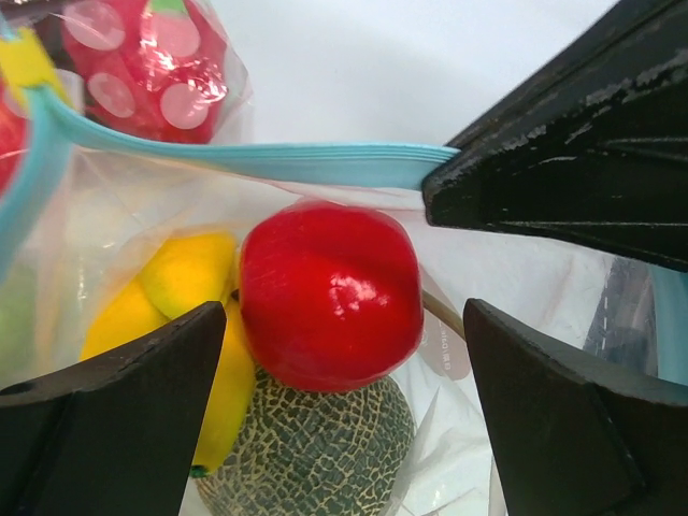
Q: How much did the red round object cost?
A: I can't tell the price of the red round object from the photo.
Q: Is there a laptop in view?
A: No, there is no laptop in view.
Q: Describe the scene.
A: Black gripper fingers surround a shiny red round object, with yellow objects and a dark green, net-patterned object nearby. Clear plastic with a light blue edge runs across the view. A red item with pale dots is in the upper left, against a white background.
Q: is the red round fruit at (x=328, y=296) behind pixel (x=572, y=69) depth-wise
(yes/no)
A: yes
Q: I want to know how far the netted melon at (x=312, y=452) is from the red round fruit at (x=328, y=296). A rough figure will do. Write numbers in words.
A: eighty-three millimetres
